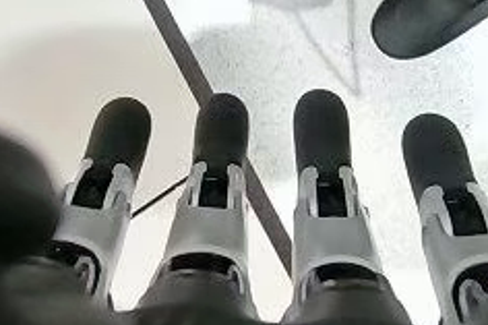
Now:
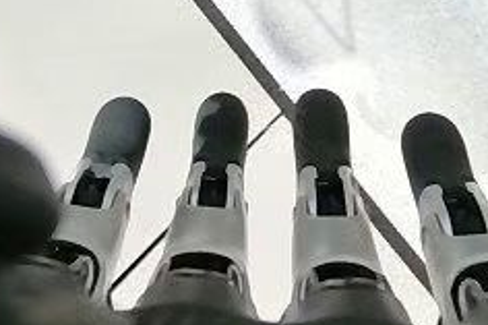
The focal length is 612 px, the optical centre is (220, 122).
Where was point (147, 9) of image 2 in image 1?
[105, 23]
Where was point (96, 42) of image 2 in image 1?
[40, 47]
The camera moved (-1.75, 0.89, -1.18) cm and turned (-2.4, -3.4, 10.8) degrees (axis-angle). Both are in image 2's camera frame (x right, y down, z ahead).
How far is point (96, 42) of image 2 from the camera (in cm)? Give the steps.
Same point in image 1: (40, 47)
Lens distortion: small
Corrected for the turn = (40, 47) rotated by (2.4, 3.4, -10.8) degrees = (65, 54)
Parallax in x = 65 − 96 = -31 px
Pixels from centre = 65 − 220 = -155 px
Depth = (focal length × move right − pixels from centre × move ahead) ÷ parallax = (612 × (-1.75) − (-155) × (-1.18)) ÷ (-31) = (-1071 − 182.9) ÷ (-31) = -1253.9 ÷ (-31) = 40.4 cm
